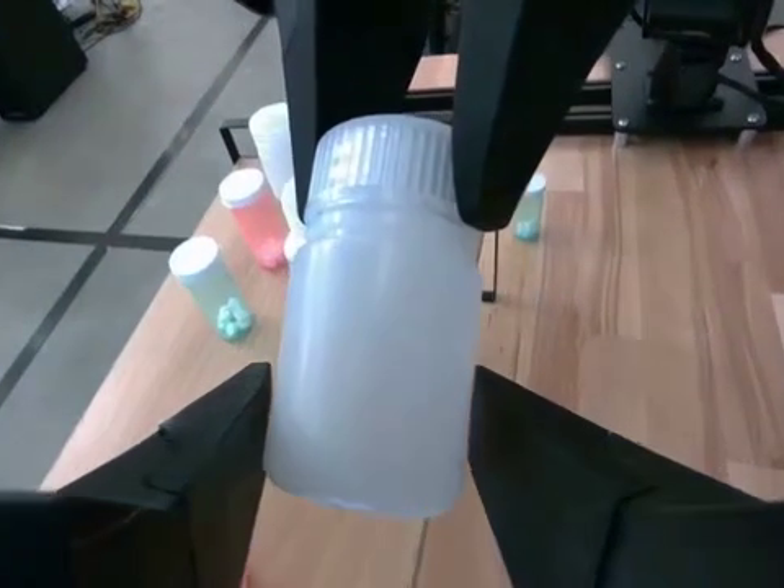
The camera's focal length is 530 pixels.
Question: If the camera were pointing due north, would the pink vial be west or east of the white bottle at <368, 423>?
Answer: west

Question: Would tapping the pink vial from the right move it closer to the middle of the image?
Answer: no

Question: After rotating the image 180 degrees, would the pink vial be shown lower than the white bottle at <368, 423>?
Answer: yes

Question: Suppose both were swapped for identical balls at the same spots. Which ball would appear larger, the white bottle at <368, 423> or the pink vial?
Answer: the white bottle

Question: If objects in the photo were listed from top to bottom, which of the pink vial or the white bottle at <368, 423> would come later?
Answer: the white bottle

